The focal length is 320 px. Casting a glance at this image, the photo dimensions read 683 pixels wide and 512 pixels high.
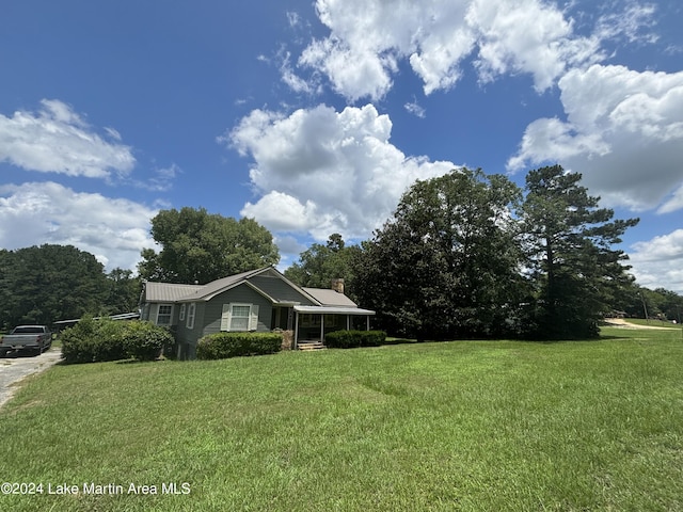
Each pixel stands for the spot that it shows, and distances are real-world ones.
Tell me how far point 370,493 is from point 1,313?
58756mm

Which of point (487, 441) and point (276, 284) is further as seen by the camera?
point (276, 284)

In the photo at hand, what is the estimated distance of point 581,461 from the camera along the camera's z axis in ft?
12.4

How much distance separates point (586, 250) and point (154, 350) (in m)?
29.4

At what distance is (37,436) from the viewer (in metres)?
5.37

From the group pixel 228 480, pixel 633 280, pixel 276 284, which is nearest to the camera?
pixel 228 480

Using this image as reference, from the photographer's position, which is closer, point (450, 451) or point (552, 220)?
point (450, 451)

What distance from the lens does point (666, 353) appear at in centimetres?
1245

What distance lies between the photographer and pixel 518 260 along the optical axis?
24.5 meters

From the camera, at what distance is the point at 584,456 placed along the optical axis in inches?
154

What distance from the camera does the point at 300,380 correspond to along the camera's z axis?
916cm

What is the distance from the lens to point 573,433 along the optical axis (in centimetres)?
461

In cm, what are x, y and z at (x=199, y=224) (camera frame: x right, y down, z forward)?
(-1877, -415, 4256)

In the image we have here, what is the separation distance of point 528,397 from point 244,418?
560cm

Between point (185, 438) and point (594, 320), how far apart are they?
3083cm

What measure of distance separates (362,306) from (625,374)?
18.5 m

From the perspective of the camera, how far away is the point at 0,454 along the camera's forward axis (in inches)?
185

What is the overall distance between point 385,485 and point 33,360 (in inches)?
915

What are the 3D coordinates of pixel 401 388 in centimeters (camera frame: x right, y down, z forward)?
(144, 316, 769)

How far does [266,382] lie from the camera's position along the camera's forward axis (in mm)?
8992

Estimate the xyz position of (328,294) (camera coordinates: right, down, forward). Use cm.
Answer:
(-106, 308, 2558)

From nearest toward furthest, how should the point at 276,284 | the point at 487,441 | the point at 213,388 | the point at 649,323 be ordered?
the point at 487,441 < the point at 213,388 < the point at 276,284 < the point at 649,323

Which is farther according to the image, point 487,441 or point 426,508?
point 487,441
